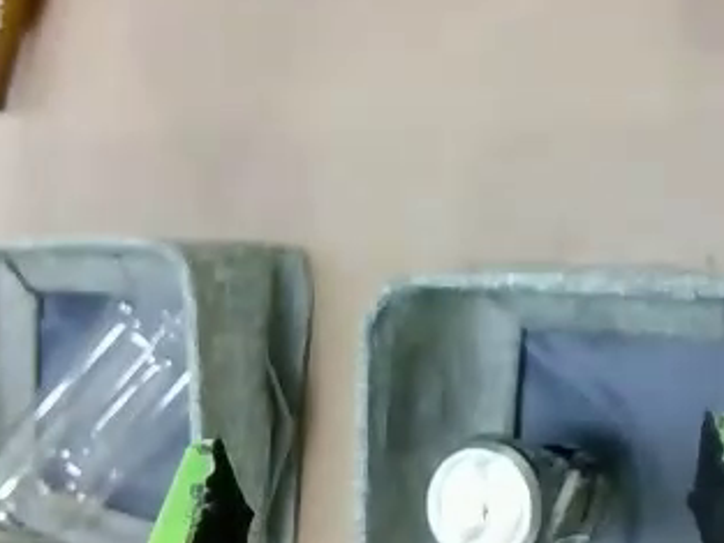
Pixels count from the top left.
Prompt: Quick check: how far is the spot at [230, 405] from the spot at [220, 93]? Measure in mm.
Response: 219 millimeters

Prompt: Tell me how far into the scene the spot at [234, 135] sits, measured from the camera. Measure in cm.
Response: 54.0 centimeters

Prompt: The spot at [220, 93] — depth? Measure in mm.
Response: 548 millimeters

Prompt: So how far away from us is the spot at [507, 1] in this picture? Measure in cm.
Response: 44.4 centimeters

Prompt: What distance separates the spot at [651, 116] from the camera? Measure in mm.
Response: 399 millimeters

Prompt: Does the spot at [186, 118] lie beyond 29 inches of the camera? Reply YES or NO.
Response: NO

